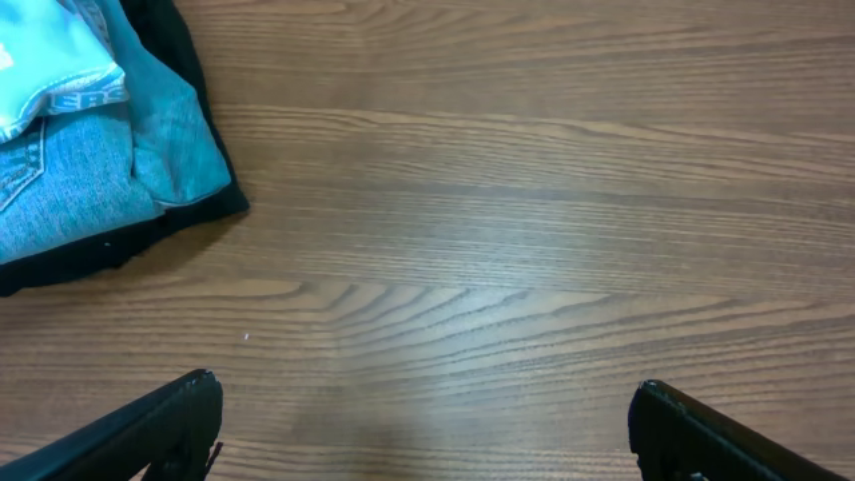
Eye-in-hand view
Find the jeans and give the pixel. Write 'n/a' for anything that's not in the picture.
<80, 187>
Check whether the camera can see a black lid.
no
